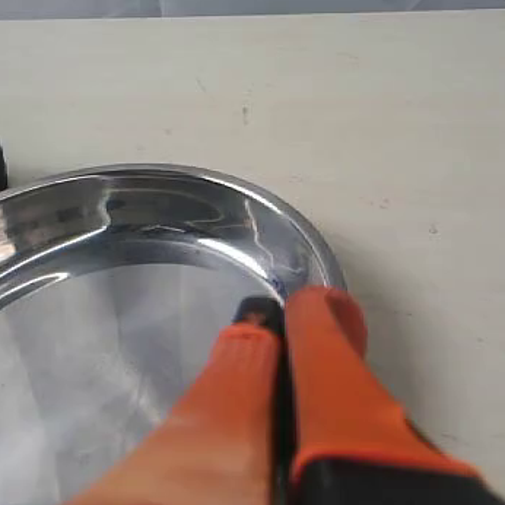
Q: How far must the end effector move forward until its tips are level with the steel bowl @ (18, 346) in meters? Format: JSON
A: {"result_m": 0.200}
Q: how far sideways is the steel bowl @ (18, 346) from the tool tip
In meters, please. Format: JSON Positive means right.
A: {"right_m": -0.129}
